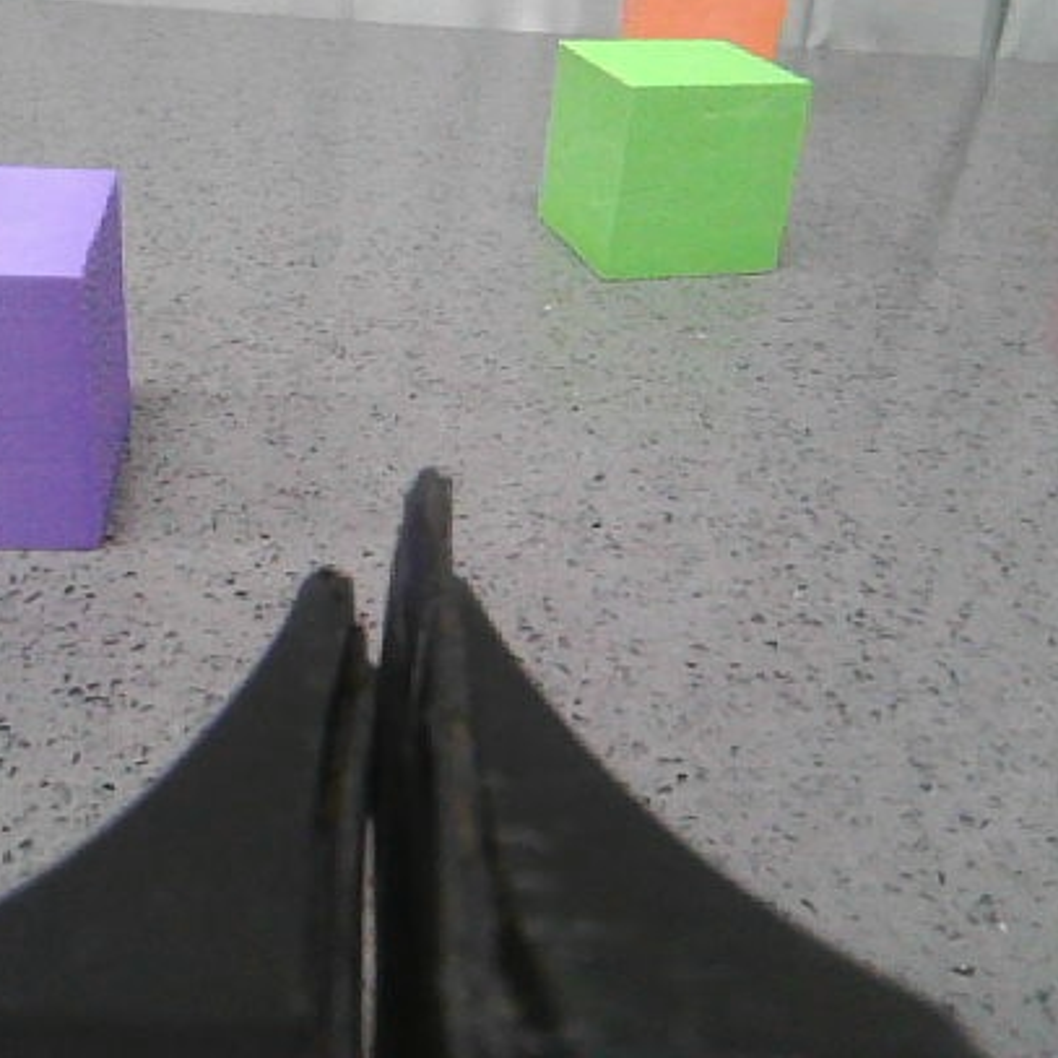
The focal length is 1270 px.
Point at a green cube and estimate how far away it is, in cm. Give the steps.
Pixel: (671, 133)
Endpoints: (549, 145), (794, 175)
Apparent size = √((794 − 549)² + (175 − 145)²) = 247 px
Physical size ≈ 8.0 cm
Distance from the camera = focal length × physical size ÷ apparent size = 1270 × 8.0 ÷ 247 = 41.1 cm
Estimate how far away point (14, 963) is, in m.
0.059
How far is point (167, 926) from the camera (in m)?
0.063
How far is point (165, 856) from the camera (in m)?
0.071
